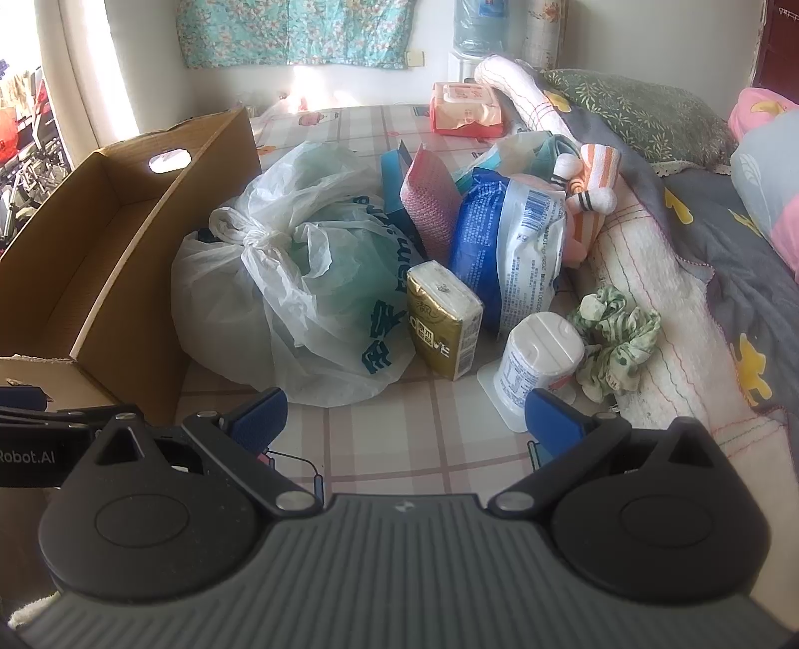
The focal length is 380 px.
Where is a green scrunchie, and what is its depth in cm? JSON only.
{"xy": [619, 335], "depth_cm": 24.3}
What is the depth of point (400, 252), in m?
0.282
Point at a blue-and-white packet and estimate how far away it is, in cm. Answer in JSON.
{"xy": [510, 250], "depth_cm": 27.1}
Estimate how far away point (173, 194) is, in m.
0.265
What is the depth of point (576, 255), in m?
0.316
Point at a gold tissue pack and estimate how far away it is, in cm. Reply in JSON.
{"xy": [445, 325], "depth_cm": 23.5}
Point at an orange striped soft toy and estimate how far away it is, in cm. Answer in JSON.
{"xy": [595, 185], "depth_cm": 31.4}
